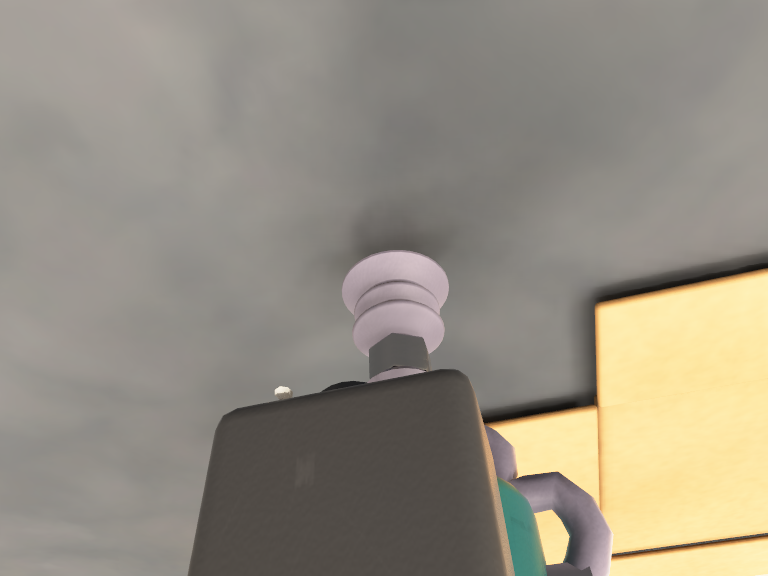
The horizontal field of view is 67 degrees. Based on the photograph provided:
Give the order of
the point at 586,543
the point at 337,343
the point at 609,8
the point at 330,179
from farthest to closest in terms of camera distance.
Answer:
the point at 337,343 → the point at 330,179 → the point at 609,8 → the point at 586,543

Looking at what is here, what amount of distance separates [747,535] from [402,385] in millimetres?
302

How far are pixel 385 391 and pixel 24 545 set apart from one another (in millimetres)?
277

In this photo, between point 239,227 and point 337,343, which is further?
point 337,343

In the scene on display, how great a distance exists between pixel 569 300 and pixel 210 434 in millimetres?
129

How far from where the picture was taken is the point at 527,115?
12.2 centimetres

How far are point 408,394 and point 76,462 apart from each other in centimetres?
19.6

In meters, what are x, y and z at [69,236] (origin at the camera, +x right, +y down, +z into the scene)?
(-0.076, -0.012, 0.140)

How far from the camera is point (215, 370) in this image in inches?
7.04

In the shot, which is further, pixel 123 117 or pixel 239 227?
pixel 239 227

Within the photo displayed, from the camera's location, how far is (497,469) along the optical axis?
0.096 m

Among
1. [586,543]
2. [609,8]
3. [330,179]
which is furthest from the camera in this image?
[330,179]

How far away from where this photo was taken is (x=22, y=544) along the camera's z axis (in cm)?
26.2

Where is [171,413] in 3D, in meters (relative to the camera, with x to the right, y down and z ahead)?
(-0.071, 0.042, 0.194)

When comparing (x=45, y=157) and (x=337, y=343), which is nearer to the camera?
(x=45, y=157)

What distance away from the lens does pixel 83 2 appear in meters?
0.103

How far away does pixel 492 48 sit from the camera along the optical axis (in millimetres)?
112

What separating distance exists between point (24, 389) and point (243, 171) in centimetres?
11.3

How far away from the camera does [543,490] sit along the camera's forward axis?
0.092m

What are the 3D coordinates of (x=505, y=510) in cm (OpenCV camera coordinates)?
(1.7, 3.1, 8.2)

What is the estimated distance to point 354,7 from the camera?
4.16 inches

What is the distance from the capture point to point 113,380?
0.592 ft

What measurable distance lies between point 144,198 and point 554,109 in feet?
0.305
